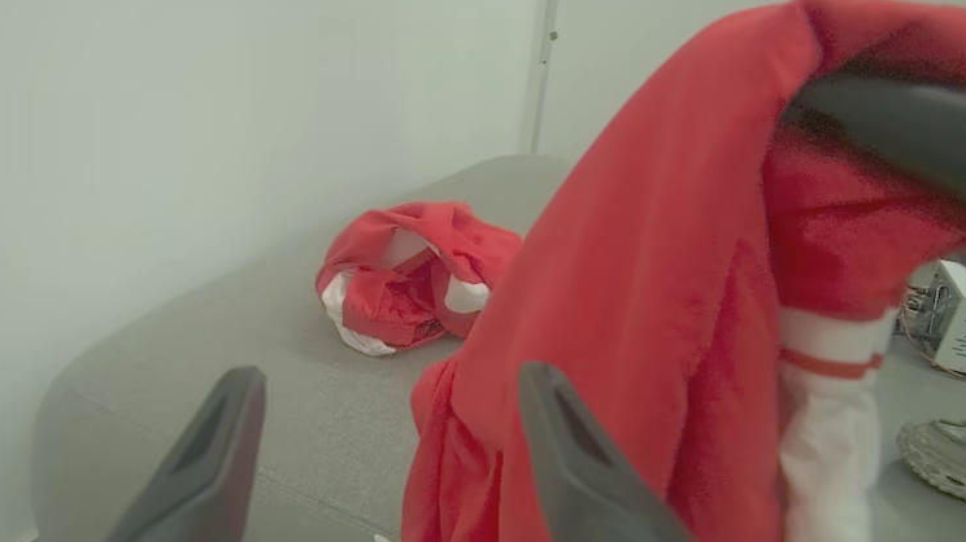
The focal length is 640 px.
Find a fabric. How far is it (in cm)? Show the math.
Pixel: (416, 265)
Opposite edges: (362, 352), (450, 202)
Span in pixels = √((450 − 362)² + (352 − 202)²) = 174 px
Real span ≈ 13.3 cm
Distance = focal length × real span / span in pixels = 640 × 13.3 / 174 = 48.9 cm
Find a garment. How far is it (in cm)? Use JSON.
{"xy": [727, 245], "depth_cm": 13.2}
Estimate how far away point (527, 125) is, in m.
1.62
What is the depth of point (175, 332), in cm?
57.4
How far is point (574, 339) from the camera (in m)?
0.15
